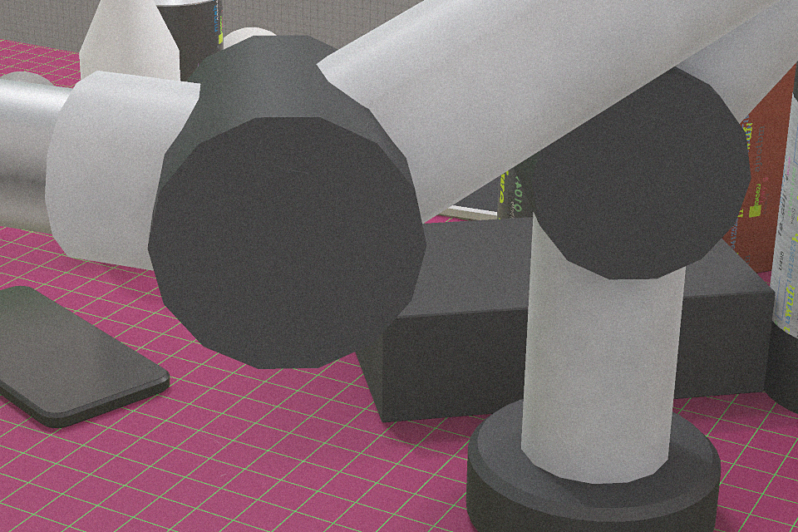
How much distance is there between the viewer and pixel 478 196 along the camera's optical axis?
105.7 centimetres

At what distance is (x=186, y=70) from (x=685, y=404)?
0.49 metres

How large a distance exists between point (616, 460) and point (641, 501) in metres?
0.02

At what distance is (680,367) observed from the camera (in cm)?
81.0

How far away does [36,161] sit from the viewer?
0.52 m

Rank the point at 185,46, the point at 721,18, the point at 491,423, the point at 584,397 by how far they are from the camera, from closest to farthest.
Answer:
the point at 721,18
the point at 584,397
the point at 491,423
the point at 185,46

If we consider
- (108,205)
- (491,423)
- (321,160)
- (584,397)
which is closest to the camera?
(321,160)

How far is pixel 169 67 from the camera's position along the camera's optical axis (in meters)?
0.93

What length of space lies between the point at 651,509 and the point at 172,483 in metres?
0.22

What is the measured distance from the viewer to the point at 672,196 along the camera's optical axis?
23.99 inches

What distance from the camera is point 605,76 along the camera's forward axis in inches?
21.16

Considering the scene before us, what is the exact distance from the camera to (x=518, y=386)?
2.613 feet

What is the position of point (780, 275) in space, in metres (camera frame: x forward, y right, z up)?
(0.799, 0.190, -0.005)

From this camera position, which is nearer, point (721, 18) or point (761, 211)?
point (721, 18)

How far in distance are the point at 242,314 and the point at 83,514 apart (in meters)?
0.25

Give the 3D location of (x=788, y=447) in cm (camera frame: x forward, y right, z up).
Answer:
(77.4, 18.8, -8.7)

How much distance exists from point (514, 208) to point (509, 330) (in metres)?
0.16

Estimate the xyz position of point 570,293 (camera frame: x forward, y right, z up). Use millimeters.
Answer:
(644, 69, -11)

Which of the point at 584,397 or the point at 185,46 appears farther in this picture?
the point at 185,46

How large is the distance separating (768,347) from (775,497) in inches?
4.20

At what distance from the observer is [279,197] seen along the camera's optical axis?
1.572 ft

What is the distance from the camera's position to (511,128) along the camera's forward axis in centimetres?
52.5
